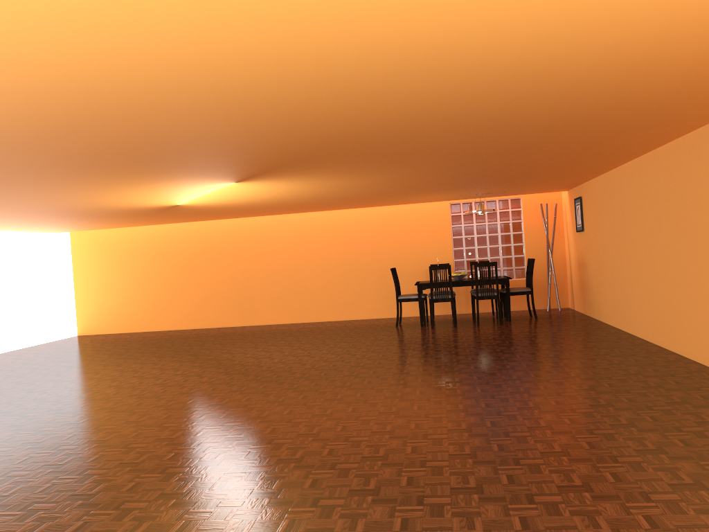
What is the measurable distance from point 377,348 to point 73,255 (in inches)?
250

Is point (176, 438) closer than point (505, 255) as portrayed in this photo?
Yes

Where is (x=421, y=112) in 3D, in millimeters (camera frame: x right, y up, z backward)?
(354, 813, -3256)

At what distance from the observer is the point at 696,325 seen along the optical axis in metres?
4.64

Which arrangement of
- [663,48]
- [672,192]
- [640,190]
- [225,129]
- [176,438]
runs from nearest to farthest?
[663,48], [225,129], [176,438], [672,192], [640,190]

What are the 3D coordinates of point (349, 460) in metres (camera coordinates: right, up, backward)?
(-0.03, -0.94, -2.96)

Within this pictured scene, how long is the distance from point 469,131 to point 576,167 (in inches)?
107

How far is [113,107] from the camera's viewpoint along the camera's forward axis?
274 cm

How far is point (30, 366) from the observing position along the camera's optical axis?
23.1 feet

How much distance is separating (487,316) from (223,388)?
4.87 meters

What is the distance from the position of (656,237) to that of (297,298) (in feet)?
18.8

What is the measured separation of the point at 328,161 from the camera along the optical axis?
4663 millimetres

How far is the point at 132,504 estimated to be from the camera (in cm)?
258

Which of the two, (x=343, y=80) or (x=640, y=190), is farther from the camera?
(x=640, y=190)

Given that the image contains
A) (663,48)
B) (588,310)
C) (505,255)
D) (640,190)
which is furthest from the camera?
(505,255)

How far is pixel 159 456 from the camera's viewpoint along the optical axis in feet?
10.6

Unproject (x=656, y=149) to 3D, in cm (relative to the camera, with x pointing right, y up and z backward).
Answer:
(256, 99, -522)

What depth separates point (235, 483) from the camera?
276cm

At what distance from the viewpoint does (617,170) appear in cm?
636

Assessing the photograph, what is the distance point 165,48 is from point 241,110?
2.92 feet

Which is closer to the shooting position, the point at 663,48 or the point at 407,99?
the point at 663,48

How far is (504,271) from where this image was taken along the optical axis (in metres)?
9.37

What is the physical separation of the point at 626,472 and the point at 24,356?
25.2ft
